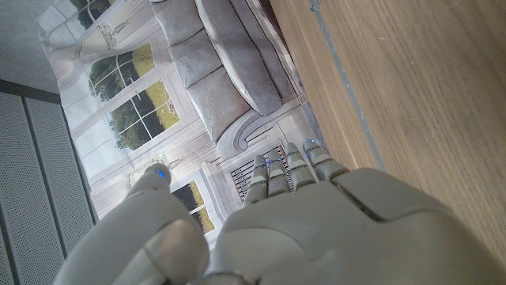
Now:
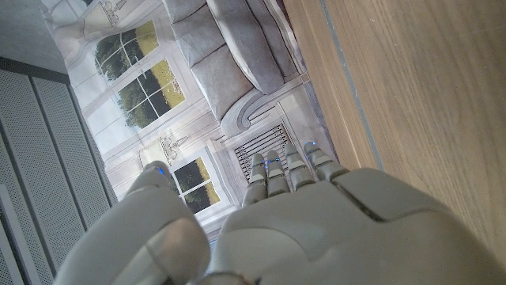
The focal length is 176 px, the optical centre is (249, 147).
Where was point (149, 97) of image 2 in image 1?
[142, 118]
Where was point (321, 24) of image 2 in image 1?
[320, 46]
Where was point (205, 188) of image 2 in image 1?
[198, 214]
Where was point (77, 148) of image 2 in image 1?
[64, 170]
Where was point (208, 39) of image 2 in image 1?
[205, 62]
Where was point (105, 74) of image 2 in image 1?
[98, 94]
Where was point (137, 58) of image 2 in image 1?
[132, 80]
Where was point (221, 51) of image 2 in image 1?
[218, 72]
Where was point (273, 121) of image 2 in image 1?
[272, 142]
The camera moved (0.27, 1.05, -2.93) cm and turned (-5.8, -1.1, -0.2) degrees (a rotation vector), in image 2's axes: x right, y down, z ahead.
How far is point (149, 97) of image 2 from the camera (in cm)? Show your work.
In image 1: (142, 118)
Lens distortion: small
Without the rotation = (142, 118) rotated by (5.8, 1.1, 0.2) degrees = (144, 99)
Disparity in x = 144 - 149 = -5 px, too small to triangulate
Estimated depth ≈ 67.1 cm
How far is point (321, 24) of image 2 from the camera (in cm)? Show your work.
In image 1: (320, 46)
Lens distortion: small, but non-square pixels can throw off triangulation
Estimated depth ≈ 33.8 cm
